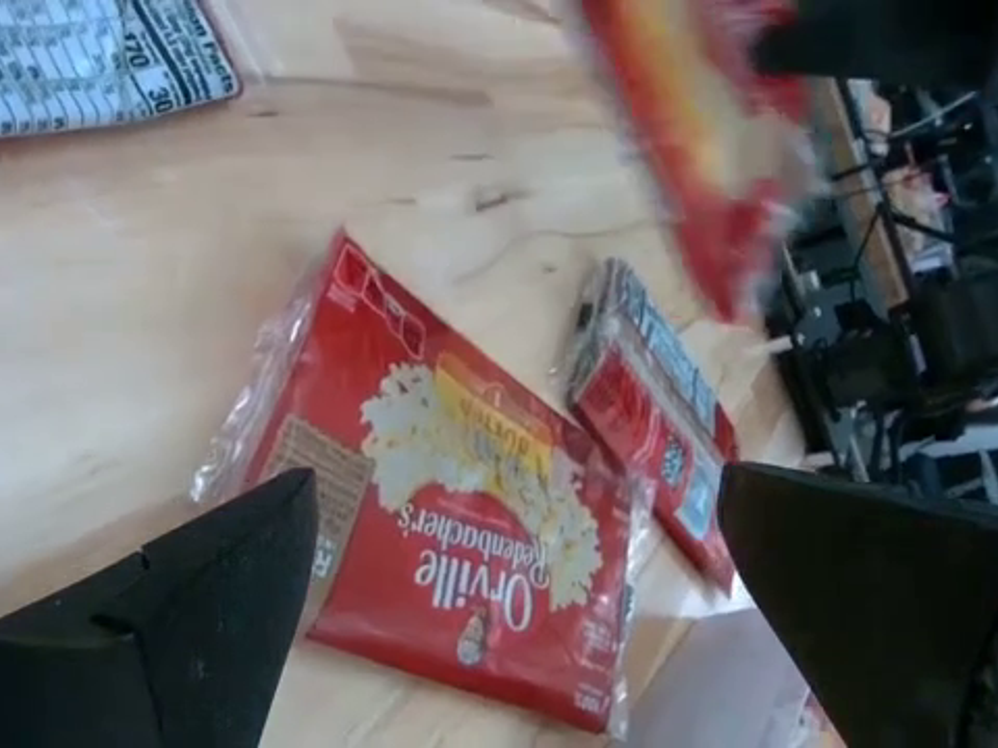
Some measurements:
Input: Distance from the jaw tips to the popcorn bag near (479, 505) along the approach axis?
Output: It's 0.10 m.
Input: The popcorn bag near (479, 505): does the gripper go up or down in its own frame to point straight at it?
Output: Go down.
